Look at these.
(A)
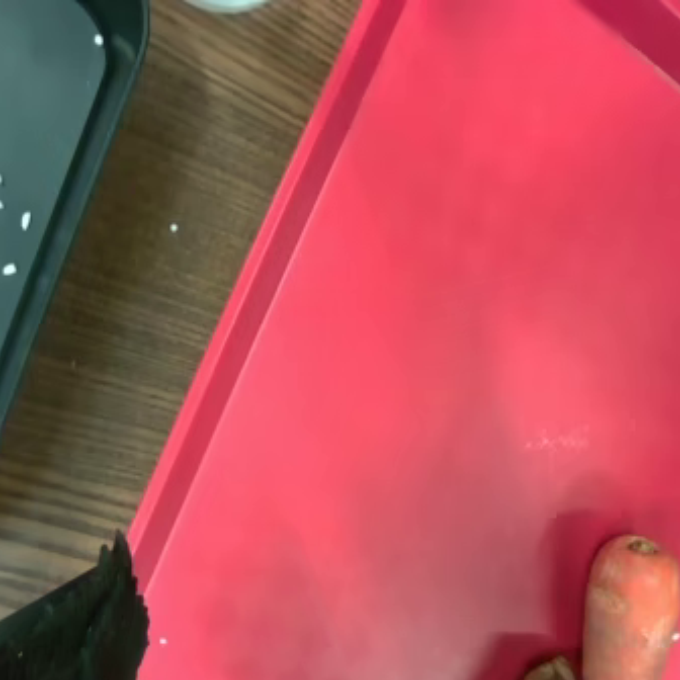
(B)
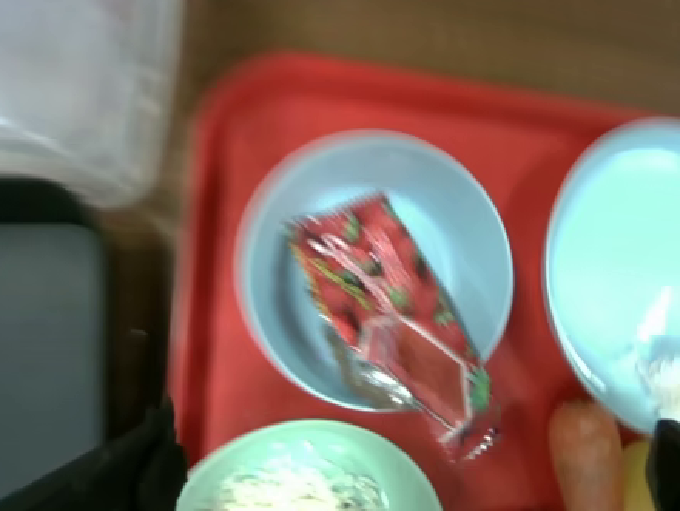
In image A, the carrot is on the right.
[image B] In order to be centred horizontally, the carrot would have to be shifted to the left.
